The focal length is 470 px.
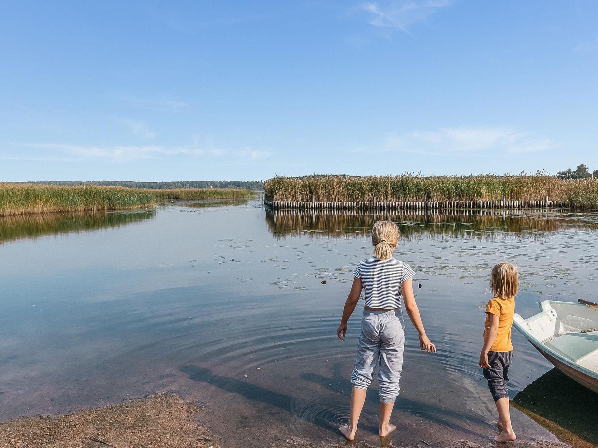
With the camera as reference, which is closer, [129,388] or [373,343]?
[373,343]

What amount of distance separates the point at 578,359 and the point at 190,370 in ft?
13.9

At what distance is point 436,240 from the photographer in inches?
695

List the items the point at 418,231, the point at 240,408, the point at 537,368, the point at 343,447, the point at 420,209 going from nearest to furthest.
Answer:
the point at 343,447 < the point at 240,408 < the point at 537,368 < the point at 418,231 < the point at 420,209

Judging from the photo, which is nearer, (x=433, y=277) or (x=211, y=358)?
(x=211, y=358)

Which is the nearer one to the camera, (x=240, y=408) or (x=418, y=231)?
(x=240, y=408)

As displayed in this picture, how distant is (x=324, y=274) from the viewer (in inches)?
447

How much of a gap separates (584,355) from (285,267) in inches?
325

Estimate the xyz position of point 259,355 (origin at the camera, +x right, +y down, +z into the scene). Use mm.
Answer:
(-504, 1699, 6083)

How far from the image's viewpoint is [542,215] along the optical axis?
30151 mm

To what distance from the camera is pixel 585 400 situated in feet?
15.5

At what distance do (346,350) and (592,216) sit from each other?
28938 millimetres

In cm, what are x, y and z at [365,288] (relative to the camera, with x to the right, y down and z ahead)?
(56, 55, 398)

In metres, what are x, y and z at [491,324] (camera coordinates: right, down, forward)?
(1.59, 0.83, 3.83)

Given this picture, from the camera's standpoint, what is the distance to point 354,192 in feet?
125

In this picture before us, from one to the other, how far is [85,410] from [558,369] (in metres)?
5.11

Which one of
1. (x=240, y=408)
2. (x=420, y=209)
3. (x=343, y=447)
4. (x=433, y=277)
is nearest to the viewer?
(x=343, y=447)

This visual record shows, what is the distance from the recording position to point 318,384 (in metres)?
5.14

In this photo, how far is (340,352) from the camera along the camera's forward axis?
20.1 ft

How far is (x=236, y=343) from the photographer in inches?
258

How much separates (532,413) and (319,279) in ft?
21.5

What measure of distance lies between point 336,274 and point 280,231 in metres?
11.5

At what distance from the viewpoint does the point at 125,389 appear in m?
5.15
